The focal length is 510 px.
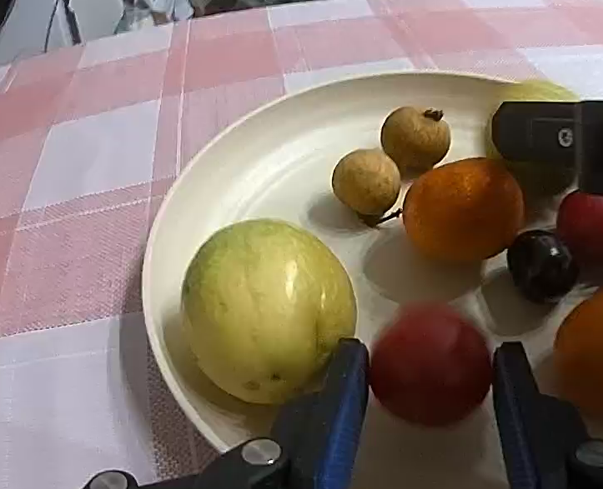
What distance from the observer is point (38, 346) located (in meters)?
0.206

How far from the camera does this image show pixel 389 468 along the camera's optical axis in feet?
0.490

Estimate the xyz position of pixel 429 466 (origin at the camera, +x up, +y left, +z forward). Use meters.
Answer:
(-0.071, -0.037, 0.148)

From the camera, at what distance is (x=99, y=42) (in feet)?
1.407

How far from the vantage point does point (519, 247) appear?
18.8cm

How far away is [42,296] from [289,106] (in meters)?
0.159

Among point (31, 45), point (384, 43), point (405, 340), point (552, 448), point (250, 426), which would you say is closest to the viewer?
point (552, 448)

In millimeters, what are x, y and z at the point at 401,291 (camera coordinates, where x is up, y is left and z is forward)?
(-19, -40, 202)

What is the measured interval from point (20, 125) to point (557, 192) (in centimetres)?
36.1

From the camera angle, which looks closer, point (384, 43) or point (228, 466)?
point (228, 466)

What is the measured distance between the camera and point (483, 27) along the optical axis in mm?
378

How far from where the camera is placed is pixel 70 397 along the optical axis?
189 mm

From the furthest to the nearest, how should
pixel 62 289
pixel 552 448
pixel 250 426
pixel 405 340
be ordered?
1. pixel 62 289
2. pixel 250 426
3. pixel 405 340
4. pixel 552 448

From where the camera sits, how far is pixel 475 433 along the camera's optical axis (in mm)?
153

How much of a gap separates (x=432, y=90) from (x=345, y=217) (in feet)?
0.323

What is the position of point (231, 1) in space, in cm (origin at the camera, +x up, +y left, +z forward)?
(73.6, 24.9, 145.7)

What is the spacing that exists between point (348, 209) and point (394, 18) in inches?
9.62

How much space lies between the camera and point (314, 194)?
0.241m

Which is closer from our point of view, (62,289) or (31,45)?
(62,289)

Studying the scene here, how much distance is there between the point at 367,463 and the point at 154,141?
0.742 feet

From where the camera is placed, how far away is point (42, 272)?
0.235 m

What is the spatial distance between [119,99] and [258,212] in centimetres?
17.8

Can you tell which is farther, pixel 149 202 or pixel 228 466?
pixel 149 202
